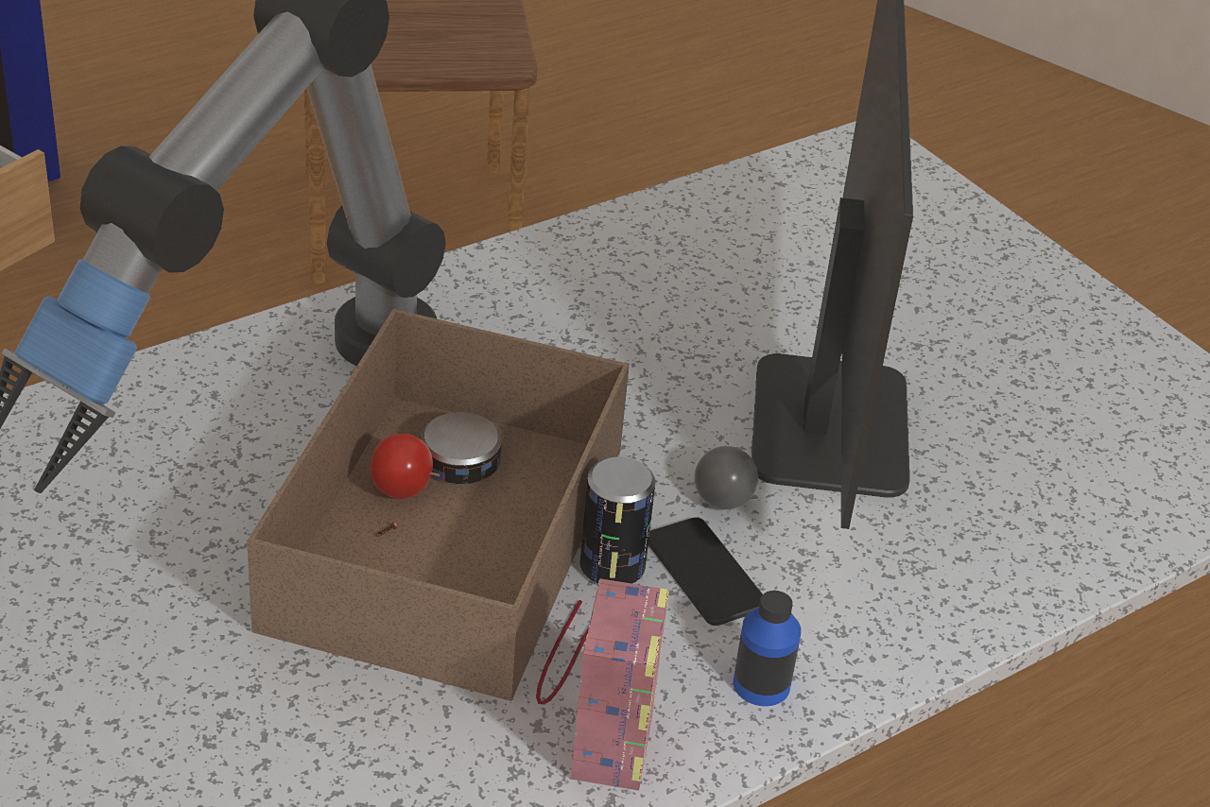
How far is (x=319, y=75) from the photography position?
1944mm

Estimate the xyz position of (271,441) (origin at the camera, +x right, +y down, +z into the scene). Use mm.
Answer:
(-353, 41, 2128)

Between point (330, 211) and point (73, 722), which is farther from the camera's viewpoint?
point (330, 211)

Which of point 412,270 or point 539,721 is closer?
point 539,721

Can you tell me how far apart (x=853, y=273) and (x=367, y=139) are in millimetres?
511

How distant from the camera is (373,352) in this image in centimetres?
207.5

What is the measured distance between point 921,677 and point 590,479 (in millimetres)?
371

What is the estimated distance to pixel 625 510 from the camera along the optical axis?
1.925m

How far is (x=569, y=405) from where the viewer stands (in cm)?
213.2

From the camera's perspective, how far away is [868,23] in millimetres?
4903

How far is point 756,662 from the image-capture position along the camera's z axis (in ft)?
6.088

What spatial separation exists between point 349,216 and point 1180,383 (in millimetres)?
973

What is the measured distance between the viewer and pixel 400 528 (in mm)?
2035

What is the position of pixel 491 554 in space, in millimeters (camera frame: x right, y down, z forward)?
(-114, 151, 2016)

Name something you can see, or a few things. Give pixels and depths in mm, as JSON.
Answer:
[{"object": "monitor", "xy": [852, 313], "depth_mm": 2066}, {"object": "can", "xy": [617, 520], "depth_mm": 1933}]

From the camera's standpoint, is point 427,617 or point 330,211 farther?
point 330,211

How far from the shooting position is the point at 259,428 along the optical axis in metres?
2.143

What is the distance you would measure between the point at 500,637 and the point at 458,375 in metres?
0.412
